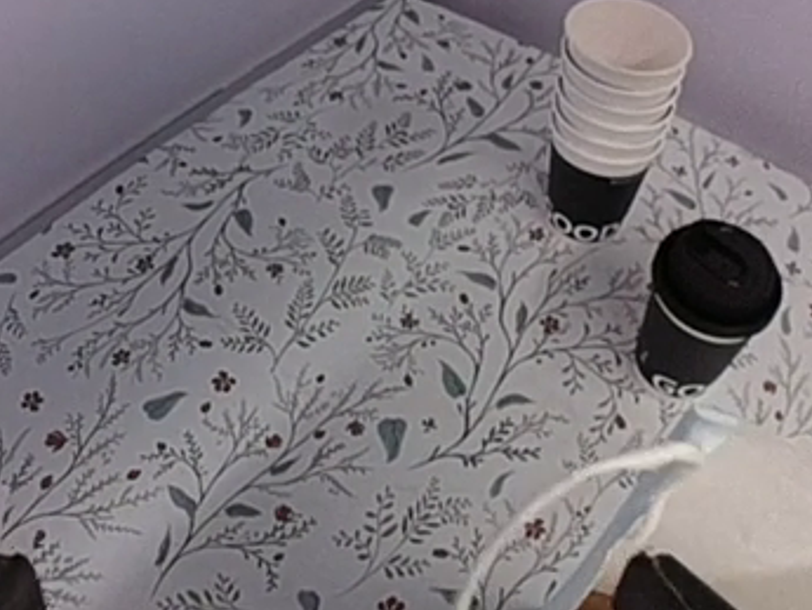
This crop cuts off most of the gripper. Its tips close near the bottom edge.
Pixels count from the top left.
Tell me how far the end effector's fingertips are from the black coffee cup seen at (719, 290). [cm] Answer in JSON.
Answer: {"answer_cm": 42.5}
